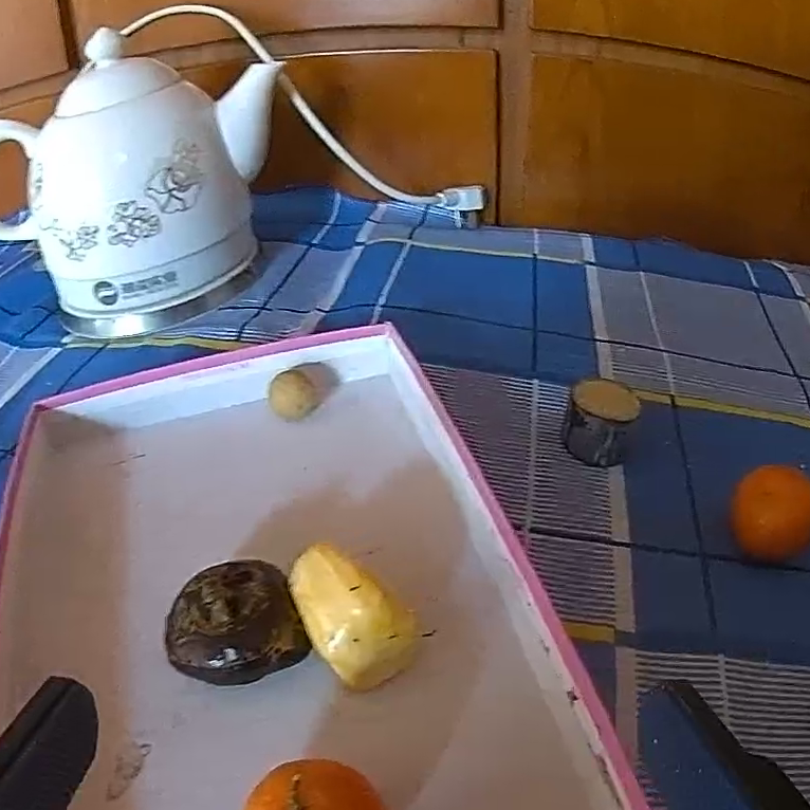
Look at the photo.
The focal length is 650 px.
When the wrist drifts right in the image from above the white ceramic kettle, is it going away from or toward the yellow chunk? toward
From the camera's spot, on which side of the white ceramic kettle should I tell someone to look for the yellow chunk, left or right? right
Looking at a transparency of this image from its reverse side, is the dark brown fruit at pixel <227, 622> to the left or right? right
